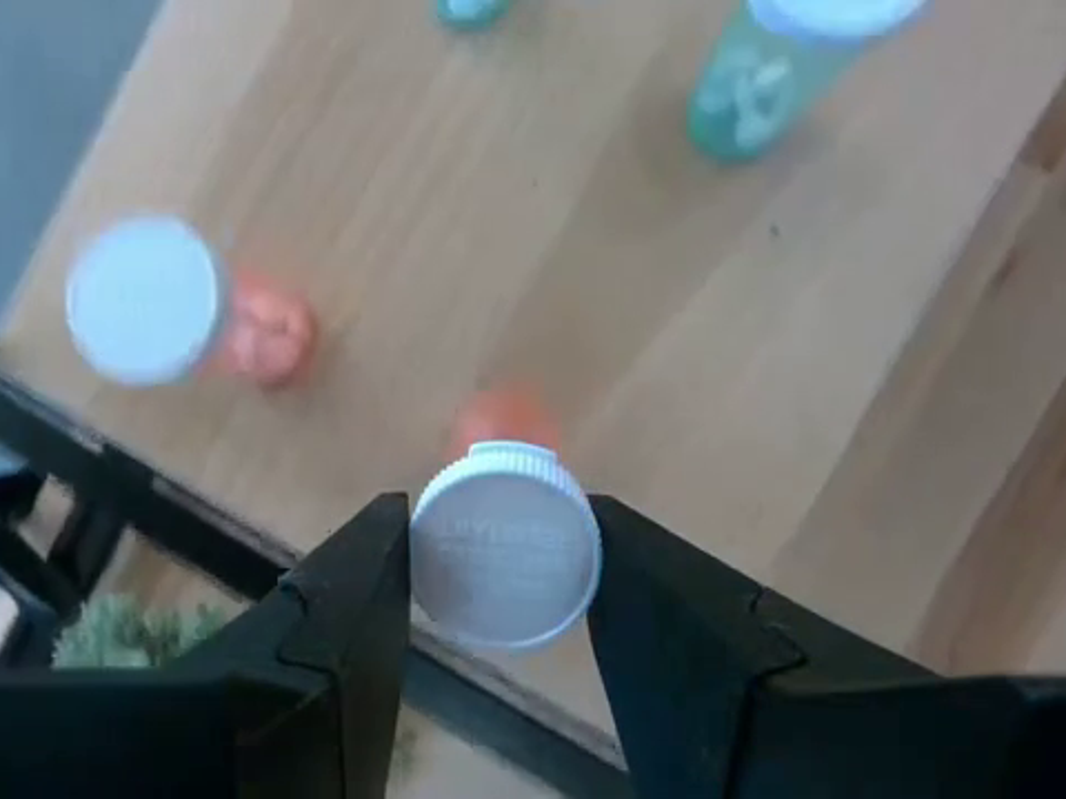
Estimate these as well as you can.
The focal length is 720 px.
If the hand sits mid-frame, which side of it, left or right, has more room to spare because of the white cap at [149, 287]? Answer in JSON.
Answer:
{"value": "right"}
Pushed sideways the short way to the frame's border, which border does the white cap at [149, 287] hit, left or right? Answer in JSON.
Answer:
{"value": "left"}
Would a person facing the camera need to reach to their left to get the pale green medicine bottle at [789, 45]? Answer in JSON.
Answer:
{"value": "yes"}
